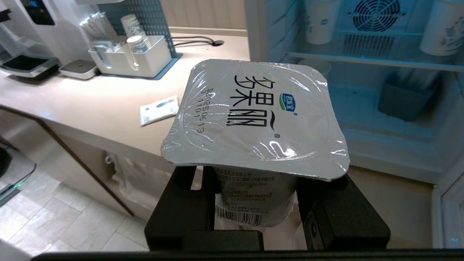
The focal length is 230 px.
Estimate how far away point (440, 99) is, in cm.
43.3
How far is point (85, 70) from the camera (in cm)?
96.1
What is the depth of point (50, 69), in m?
1.046
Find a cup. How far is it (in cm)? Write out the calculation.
Pixel: (323, 24)
Edges: (306, 22), (335, 22)
Apparent span = 335 - 306 = 29 px
Real span ≈ 5.6 cm
Distance = focal length · real span / apparent span = 230 · 5.6 / 29 = 44.4 cm
